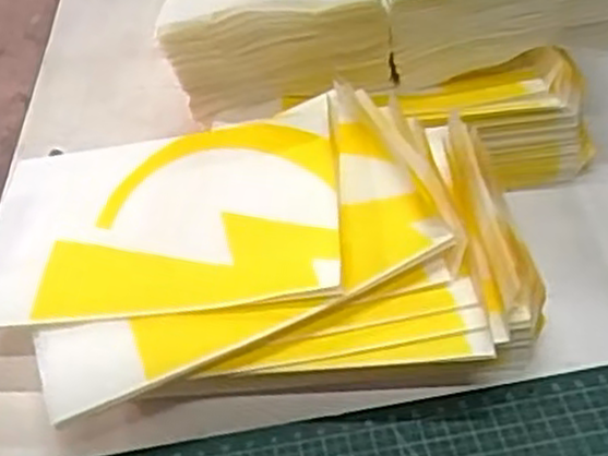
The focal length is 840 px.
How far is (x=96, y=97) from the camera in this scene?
56.7 cm

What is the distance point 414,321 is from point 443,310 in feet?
0.043

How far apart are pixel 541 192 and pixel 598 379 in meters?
0.125

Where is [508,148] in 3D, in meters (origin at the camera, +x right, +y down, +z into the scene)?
(0.109, -0.043, 0.452)

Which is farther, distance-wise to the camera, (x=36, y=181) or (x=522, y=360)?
(x=36, y=181)

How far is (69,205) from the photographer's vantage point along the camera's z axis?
1.362 ft

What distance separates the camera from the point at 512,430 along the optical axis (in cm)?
35.1

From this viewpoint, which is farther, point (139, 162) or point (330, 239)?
point (139, 162)

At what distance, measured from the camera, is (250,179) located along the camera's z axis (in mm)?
399

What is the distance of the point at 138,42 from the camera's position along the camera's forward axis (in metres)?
0.613

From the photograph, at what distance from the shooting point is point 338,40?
42.9 centimetres

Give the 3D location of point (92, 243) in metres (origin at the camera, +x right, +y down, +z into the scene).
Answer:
(-0.100, 0.007, 0.391)

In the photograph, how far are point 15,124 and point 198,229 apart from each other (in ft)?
4.912

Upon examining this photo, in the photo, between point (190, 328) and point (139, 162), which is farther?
point (139, 162)

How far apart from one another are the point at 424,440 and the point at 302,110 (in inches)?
6.70

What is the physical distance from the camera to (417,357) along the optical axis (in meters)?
0.342

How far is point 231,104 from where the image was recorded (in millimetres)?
471

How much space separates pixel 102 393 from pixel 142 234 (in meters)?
0.083

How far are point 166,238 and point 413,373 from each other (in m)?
0.125

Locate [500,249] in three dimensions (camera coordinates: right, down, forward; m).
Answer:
(0.083, 0.009, 0.362)

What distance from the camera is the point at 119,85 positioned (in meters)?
0.577
